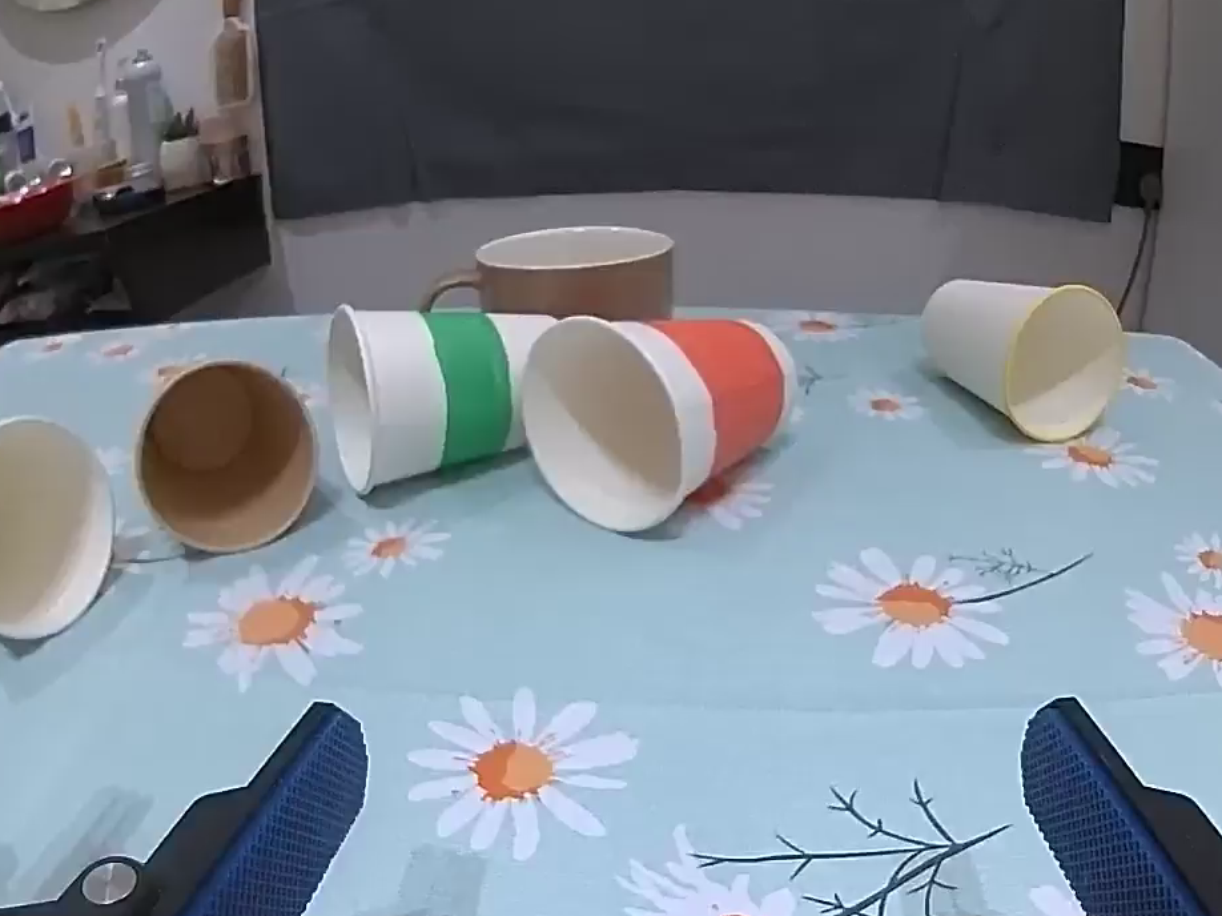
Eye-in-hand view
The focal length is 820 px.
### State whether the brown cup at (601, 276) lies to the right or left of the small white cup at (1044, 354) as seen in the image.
left

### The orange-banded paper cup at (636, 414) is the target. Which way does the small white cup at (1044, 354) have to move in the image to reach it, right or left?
left

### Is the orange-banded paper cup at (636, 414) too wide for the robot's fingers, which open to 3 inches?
Yep

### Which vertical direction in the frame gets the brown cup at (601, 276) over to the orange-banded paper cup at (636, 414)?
down

